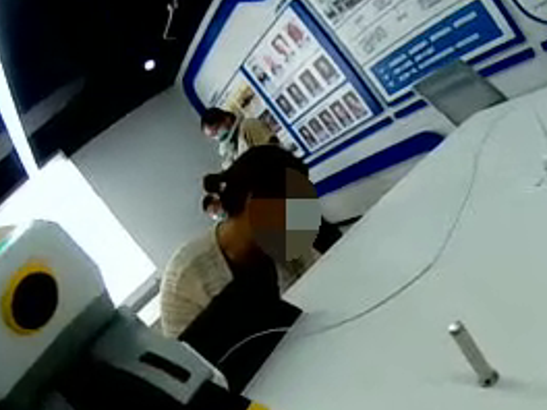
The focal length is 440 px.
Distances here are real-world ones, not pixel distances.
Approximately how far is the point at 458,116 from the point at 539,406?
1.870 m

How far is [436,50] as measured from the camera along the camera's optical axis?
2.410m

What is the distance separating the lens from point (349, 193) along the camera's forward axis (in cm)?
392.4

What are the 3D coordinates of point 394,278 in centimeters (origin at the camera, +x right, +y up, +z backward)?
(15.9, -9.5, -55.3)

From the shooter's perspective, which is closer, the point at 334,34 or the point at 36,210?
the point at 334,34

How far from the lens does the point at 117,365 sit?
171 mm

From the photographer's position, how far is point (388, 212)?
2.781 feet

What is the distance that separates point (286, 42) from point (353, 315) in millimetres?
3129

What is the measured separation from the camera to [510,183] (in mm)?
572

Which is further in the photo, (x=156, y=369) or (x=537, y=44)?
(x=537, y=44)

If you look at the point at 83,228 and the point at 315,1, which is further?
the point at 83,228

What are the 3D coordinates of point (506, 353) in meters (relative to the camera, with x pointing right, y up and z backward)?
(0.179, -0.109, -0.287)

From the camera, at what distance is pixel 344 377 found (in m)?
0.422

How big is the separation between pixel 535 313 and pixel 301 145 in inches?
148.86

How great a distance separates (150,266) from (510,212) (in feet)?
14.400

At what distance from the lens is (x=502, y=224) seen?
47.8 centimetres

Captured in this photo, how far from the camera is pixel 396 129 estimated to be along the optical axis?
304.7 cm

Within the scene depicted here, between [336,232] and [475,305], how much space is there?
2.400 m

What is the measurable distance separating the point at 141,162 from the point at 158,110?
0.687m

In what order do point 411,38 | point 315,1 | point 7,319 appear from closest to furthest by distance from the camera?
point 7,319
point 411,38
point 315,1

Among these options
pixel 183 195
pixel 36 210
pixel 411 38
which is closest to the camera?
pixel 411 38

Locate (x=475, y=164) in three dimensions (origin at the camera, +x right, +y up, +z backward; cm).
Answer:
(37.1, 9.0, -75.7)

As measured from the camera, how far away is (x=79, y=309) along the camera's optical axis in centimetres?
16.7
